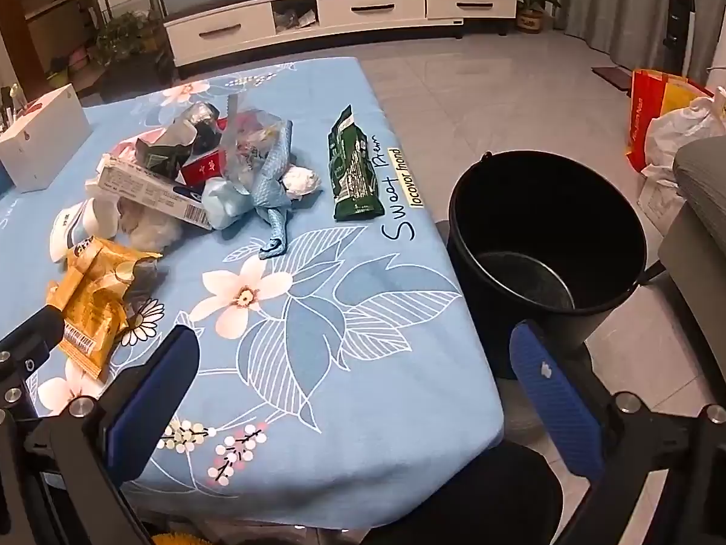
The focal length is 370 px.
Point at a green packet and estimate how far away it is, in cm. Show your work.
Position in the image: (351, 172)
Edge pixels: (329, 164), (369, 160)
Size in pixels = √((369 − 329)² + (164 − 160)²) = 40 px
Real size ≈ 4.4 cm
Depth = focal length × real size ÷ size in pixels = 370 × 4.4 ÷ 40 = 40.7 cm
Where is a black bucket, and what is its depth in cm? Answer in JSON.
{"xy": [546, 243], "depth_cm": 43.9}
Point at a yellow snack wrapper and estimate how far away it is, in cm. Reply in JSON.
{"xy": [89, 295], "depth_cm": 25.6}
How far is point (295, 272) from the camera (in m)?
0.322
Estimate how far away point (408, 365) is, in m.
0.255
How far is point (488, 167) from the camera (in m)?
0.398
